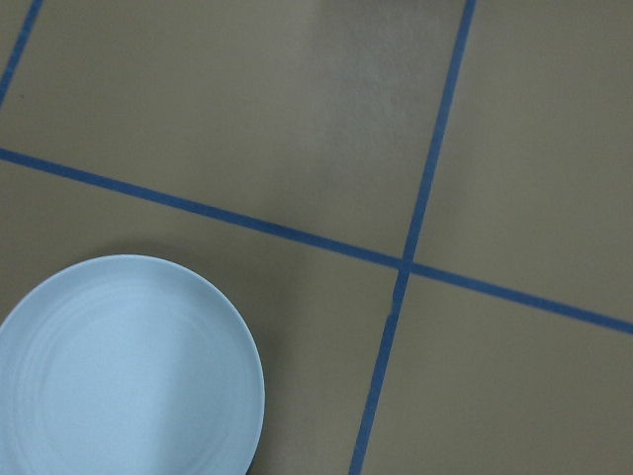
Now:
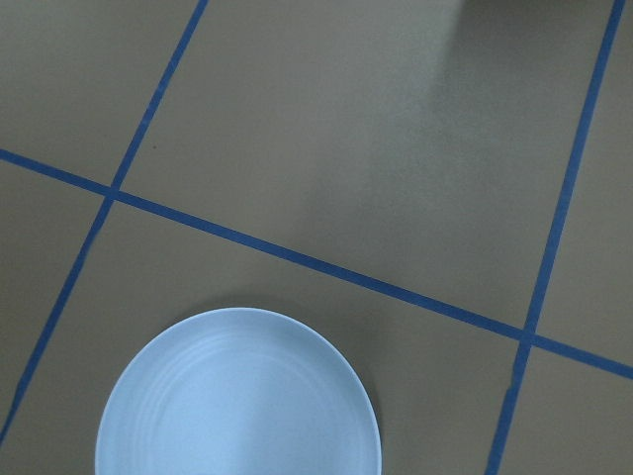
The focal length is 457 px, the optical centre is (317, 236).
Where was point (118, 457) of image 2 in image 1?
[6, 414]
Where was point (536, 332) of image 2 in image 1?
[413, 261]
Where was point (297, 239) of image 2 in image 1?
[180, 185]
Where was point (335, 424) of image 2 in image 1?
[226, 361]
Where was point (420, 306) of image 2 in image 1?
[305, 243]
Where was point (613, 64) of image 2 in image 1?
out of view
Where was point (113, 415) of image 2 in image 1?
out of view
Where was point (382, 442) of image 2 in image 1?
[273, 374]
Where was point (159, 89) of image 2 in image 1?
[23, 33]
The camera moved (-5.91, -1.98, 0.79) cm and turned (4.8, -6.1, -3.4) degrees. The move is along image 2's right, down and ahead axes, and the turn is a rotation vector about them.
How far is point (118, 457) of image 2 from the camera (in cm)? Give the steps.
In image 1: (6, 414)
Lens distortion: small
Without the rotation = (6, 414) rotated by (-4.8, 6.1, 3.4) degrees = (53, 429)
Shift in x = 53 - 118 = -65 px
Pixels from centre = 53 - 317 = -264 px
Depth = (focal length * move right - pixels from centre * move ahead) / shift = (457 * (-5.91) - (-264) * 0.79) / (-65) = (-2700.87 - (-208.56)) / (-65) = -2492.31 / (-65) = 38.3 cm
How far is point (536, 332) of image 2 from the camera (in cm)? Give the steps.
In image 1: (413, 261)
Lens distortion: small
Without the rotation = (413, 261) rotated by (-4.8, 6.1, 3.4) degrees = (463, 308)
Shift in x = 463 - 536 = -73 px
Pixels from centre = 463 - 317 = 146 px
Depth = (focal length * move right - pixels from centre * move ahead) / shift = (457 * (-5.91) - 146 * 0.79) / (-73) = (-2700.87 - 115.34) / (-73) = -2816.21 / (-73) = 38.6 cm
